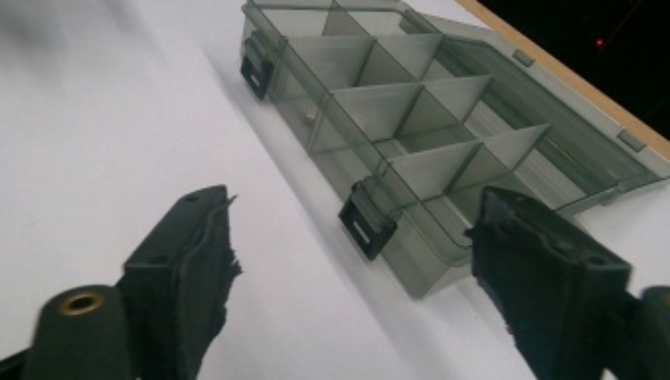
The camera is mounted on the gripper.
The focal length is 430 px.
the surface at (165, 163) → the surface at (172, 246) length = 146 millimetres
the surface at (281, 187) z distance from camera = 214 millimetres
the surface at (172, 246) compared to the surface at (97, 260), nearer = the surface at (172, 246)
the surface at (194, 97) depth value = 242 millimetres
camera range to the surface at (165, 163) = 203 millimetres
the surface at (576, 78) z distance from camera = 486 millimetres
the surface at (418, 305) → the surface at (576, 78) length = 414 millimetres
